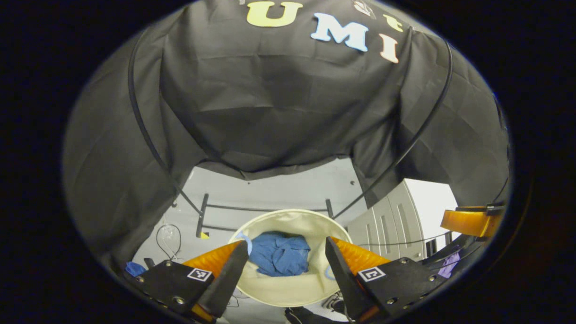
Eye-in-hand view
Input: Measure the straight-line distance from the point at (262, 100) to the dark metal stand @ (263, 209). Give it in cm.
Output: 80.9 cm
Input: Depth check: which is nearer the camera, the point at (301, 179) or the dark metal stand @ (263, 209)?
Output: the dark metal stand @ (263, 209)
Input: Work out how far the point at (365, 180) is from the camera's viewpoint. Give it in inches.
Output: 55.9 in
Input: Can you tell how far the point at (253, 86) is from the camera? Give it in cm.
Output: 75.8 cm
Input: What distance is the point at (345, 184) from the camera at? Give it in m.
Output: 1.376 m
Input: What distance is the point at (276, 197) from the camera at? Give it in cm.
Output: 110.1 cm
